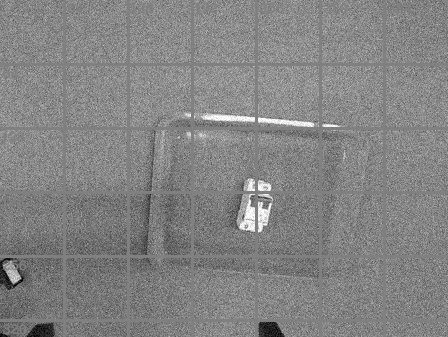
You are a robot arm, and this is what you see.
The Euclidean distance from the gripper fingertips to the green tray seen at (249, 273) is 42.6 cm.
